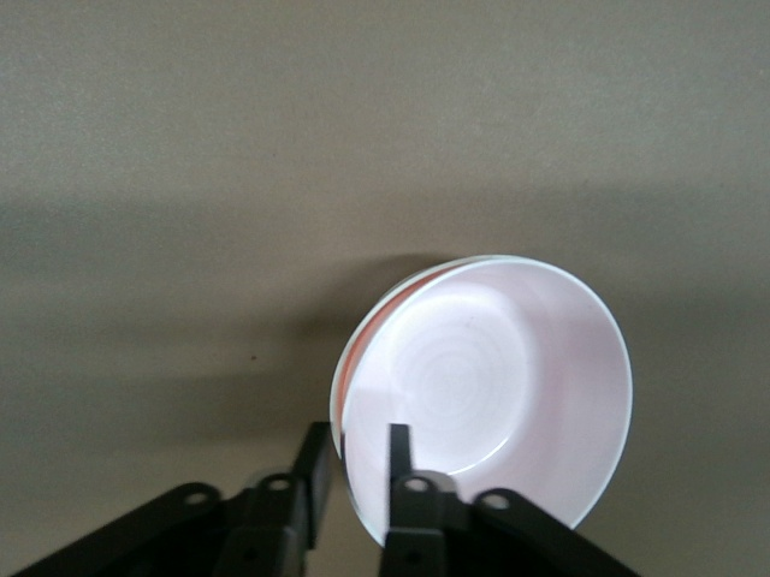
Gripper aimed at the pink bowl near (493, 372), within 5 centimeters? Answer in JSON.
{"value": false}
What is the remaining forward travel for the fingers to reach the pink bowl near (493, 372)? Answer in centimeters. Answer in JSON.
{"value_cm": 5.2}
